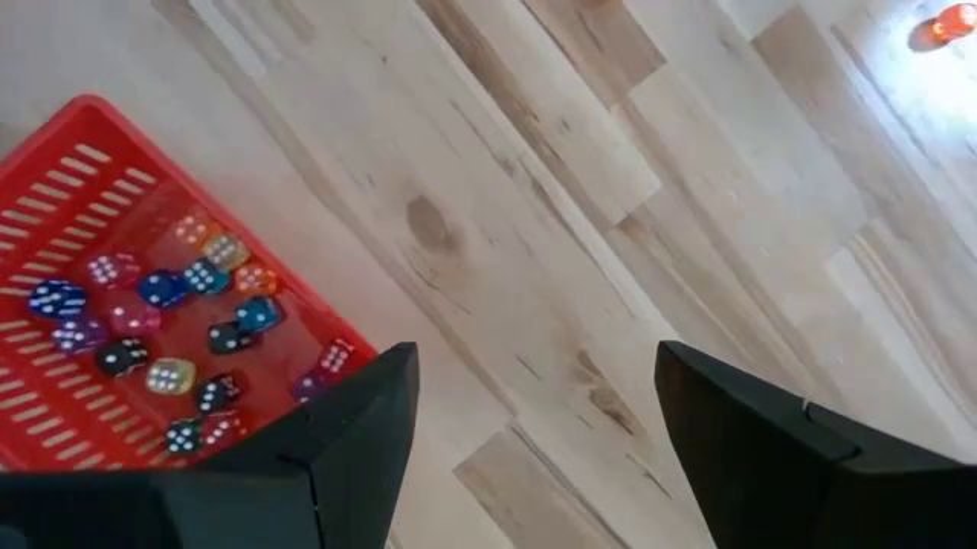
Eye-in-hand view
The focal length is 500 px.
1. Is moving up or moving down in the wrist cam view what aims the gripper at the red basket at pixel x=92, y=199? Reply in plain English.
It's up.
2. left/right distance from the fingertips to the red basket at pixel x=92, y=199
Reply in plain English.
Probably 0.182 metres to the left.
